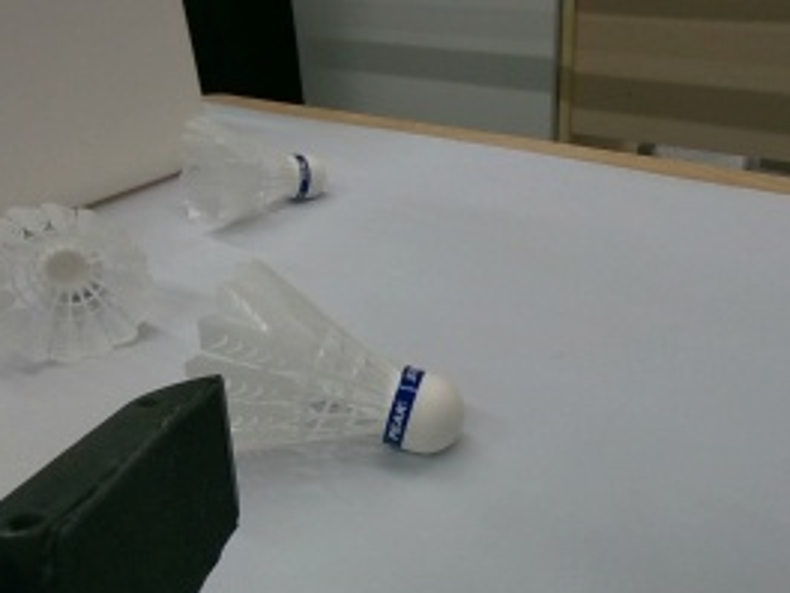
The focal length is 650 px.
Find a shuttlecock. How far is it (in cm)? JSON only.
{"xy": [58, 280], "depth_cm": 25.4}
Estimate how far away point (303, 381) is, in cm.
19.2
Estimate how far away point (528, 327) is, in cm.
27.4
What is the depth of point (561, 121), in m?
1.493
